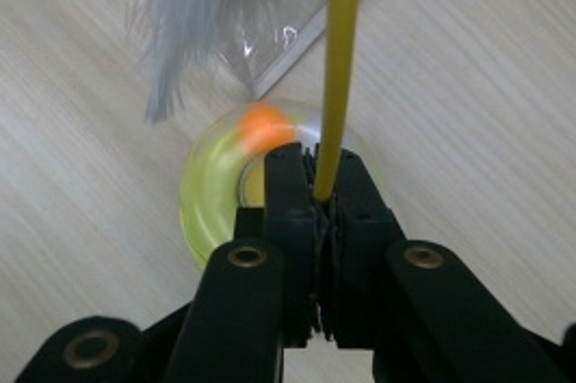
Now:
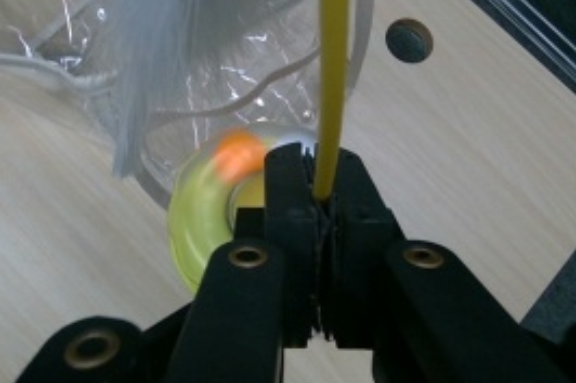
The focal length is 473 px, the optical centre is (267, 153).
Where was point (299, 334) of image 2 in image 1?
on the gripper
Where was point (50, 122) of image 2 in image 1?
out of view
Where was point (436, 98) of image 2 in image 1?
out of view
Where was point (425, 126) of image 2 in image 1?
out of view
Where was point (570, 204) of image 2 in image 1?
out of view
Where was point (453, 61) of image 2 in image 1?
out of view
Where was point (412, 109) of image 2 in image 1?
out of view
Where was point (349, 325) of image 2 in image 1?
on the gripper
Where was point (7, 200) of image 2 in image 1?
out of view
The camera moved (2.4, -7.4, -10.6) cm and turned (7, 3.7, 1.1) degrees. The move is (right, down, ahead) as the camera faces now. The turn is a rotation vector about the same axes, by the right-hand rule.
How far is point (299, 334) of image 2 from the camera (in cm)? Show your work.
Match in image 1: it moves with the camera, so can't triangulate
Estimated depth ≈ 8.4 cm
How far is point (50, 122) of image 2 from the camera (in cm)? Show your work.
Match in image 1: out of view, so can't triangulate
Estimated depth ≈ 41.9 cm
